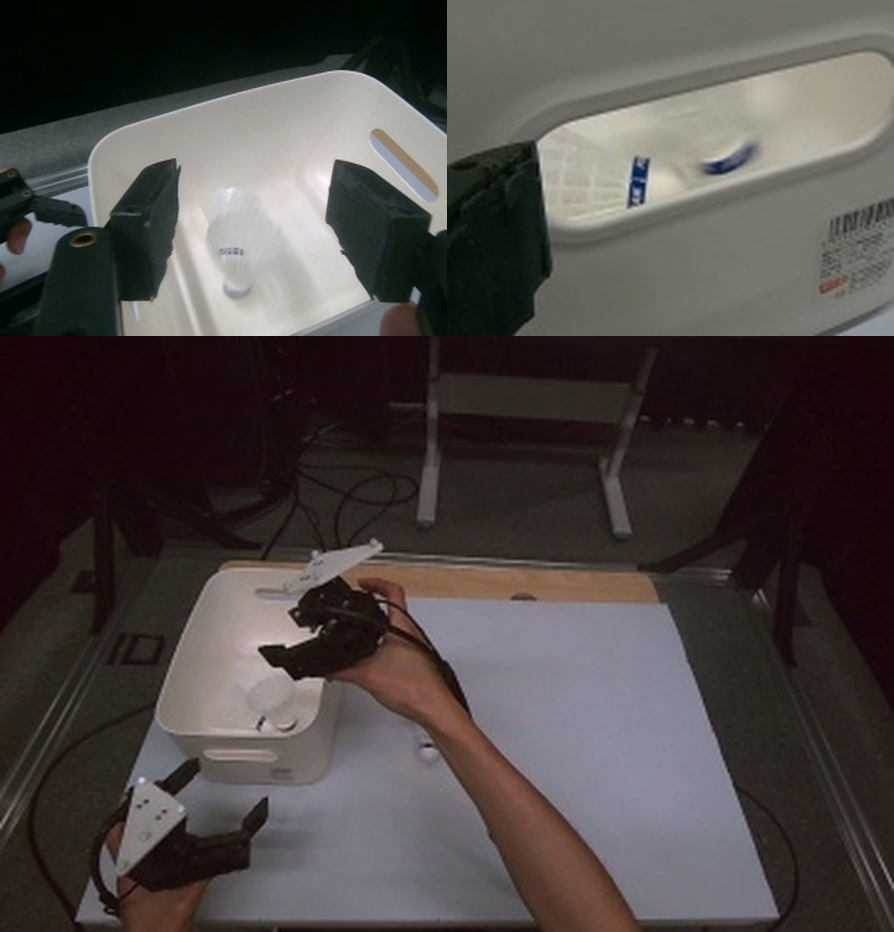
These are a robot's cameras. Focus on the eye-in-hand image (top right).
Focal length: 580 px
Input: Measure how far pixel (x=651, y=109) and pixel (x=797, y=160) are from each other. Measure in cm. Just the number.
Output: 18.9
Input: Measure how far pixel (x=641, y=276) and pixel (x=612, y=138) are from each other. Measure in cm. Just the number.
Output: 16.6
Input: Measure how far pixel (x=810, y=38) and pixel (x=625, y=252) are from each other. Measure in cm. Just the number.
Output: 6.5
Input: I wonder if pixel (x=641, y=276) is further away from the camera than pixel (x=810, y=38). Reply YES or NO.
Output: YES
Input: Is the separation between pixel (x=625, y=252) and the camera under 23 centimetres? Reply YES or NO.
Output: YES
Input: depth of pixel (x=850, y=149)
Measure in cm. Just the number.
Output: 14.2
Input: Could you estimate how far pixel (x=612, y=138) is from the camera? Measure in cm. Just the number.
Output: 30.4
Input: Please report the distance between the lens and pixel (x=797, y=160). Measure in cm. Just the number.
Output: 13.9
